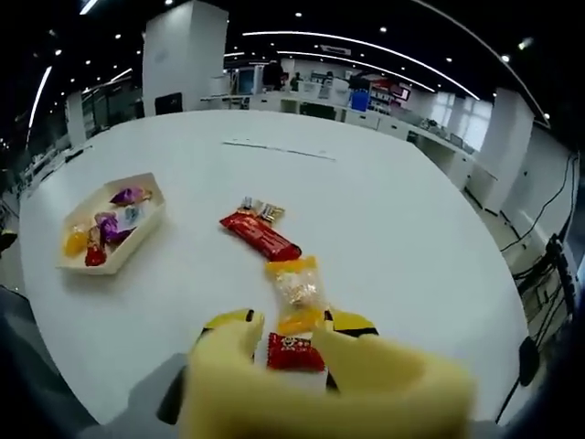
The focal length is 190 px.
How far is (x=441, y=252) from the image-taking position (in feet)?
0.734

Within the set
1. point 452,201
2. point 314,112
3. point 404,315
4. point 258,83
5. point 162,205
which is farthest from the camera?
point 314,112

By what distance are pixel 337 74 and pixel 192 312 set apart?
6697 millimetres

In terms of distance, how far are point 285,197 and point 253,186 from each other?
2.31 inches

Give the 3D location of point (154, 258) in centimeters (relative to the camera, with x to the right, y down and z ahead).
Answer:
(-15.0, 3.7, 17.5)

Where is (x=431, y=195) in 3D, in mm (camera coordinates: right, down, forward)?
(343, -72, 371)

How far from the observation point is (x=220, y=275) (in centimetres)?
17.4

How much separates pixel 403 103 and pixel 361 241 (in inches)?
208.09

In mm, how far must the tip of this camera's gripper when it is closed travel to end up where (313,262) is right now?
61

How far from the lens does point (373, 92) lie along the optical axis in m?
4.038

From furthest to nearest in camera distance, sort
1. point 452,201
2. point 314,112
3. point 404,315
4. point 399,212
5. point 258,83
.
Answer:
point 314,112, point 258,83, point 452,201, point 399,212, point 404,315

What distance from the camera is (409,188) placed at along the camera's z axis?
1.220ft

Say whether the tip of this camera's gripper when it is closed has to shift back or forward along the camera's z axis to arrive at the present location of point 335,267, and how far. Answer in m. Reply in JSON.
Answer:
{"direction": "forward", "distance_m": 0.068}

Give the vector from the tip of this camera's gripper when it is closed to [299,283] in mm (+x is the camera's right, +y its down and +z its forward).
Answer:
(-3, -4, 34)

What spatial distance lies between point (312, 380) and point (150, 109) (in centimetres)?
358.0

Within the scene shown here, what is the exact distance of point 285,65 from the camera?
183.84 inches

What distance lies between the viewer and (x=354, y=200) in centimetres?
29.9

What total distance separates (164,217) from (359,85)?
594.3 cm

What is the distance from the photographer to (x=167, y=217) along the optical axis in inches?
8.92

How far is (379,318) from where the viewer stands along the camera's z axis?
151mm

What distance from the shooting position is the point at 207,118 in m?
0.751

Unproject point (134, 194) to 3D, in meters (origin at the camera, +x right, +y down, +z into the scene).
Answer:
(-0.234, -0.046, 0.220)

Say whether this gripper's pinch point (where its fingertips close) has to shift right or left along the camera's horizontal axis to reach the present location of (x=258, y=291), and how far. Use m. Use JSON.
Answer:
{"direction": "left", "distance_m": 0.040}

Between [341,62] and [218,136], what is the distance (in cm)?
631.1

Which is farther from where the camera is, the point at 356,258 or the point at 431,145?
the point at 431,145

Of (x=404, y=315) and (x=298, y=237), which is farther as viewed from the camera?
(x=298, y=237)

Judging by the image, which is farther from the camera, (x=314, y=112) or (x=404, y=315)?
(x=314, y=112)
